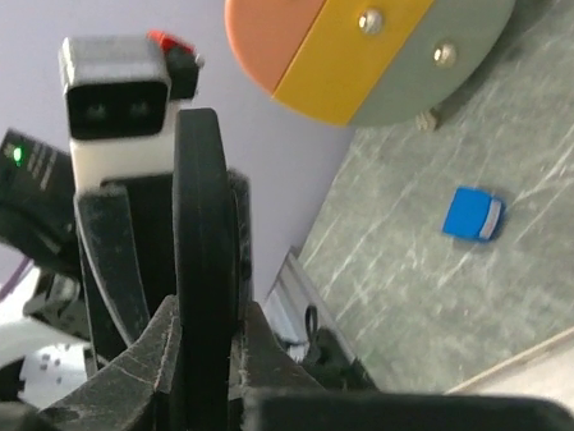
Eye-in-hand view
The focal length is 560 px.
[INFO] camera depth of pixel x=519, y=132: 477 mm
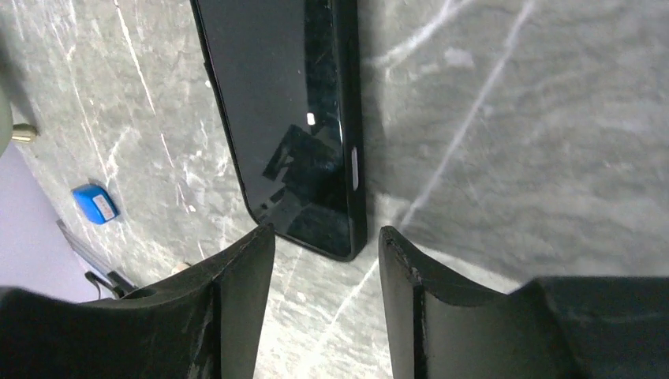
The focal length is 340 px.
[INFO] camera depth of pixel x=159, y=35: 184 mm
